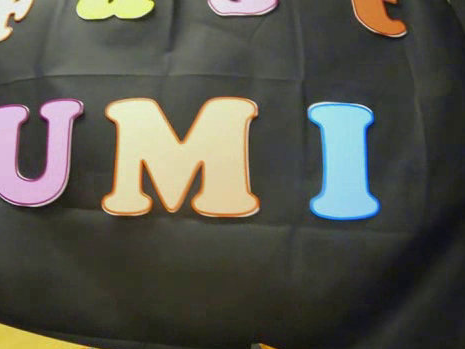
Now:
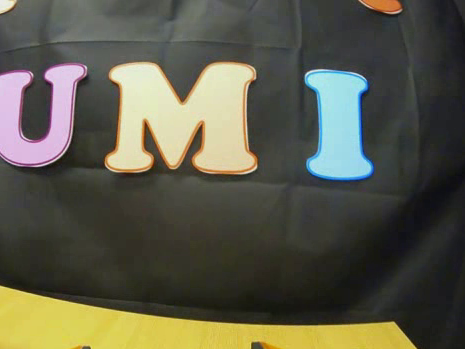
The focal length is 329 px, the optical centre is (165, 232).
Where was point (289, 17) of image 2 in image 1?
[291, 45]
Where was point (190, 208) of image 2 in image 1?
[190, 251]
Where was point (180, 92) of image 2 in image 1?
[179, 130]
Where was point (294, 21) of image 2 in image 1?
[296, 50]
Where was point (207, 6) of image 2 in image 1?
[206, 35]
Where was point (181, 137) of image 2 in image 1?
[180, 178]
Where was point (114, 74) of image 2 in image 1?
[111, 111]
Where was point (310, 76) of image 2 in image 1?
[313, 110]
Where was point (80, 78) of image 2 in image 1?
[76, 115]
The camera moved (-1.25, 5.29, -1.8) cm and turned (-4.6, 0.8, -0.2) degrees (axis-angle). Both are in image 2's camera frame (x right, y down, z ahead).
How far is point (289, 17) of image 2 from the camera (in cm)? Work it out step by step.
Same point in image 1: (291, 45)
Lens distortion: too large to triangulate
Depth by eye ~ 63.6 cm
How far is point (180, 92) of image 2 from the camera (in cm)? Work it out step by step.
Same point in image 1: (179, 130)
Lens distortion: too large to triangulate
Depth by eye ~ 71.5 cm
